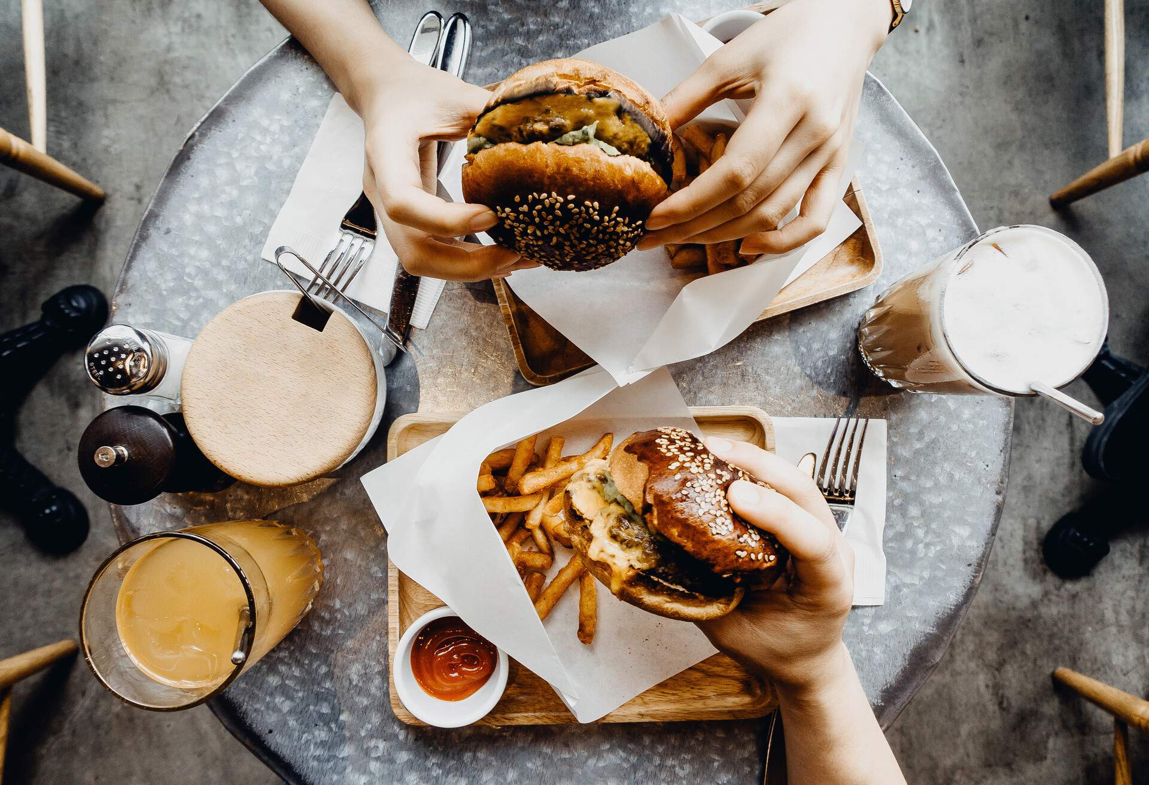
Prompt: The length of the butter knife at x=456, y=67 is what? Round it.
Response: Roughly 0.21 meters.

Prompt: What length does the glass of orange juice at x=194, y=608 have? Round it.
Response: It comes to about 0.15 meters.

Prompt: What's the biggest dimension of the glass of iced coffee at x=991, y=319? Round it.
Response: I'd say 0.14 meters.

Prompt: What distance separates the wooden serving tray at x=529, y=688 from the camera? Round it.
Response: Roughly 0.48 meters from the viewpoint.

